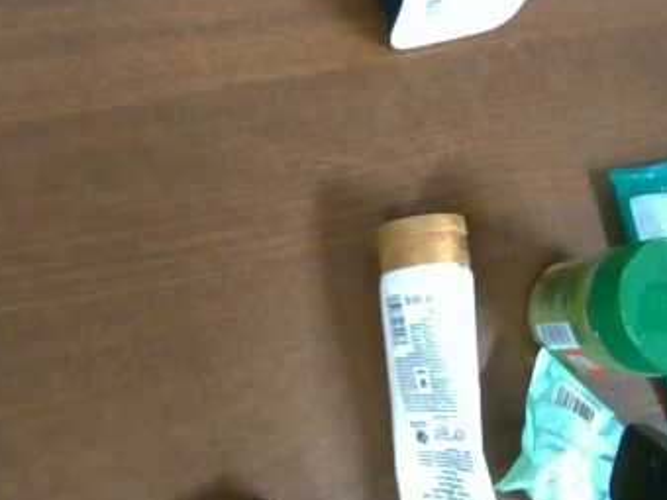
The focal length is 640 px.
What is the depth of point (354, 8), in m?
0.401
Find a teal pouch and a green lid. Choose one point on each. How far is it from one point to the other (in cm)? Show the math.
Teal pouch: pixel (571, 432), depth ≈ 32.9 cm
Green lid: pixel (660, 295), depth ≈ 30.3 cm
Gap in the image plane ≈ 8.0 cm
Depth gap = 32.9 − 30.3 = 2.6 cm
Straight-line distance = √(gap in the image plane² + depth gap²) = √(8.0² + 2.6²) = 8.4 cm
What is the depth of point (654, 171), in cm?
40.2
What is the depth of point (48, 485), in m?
0.316
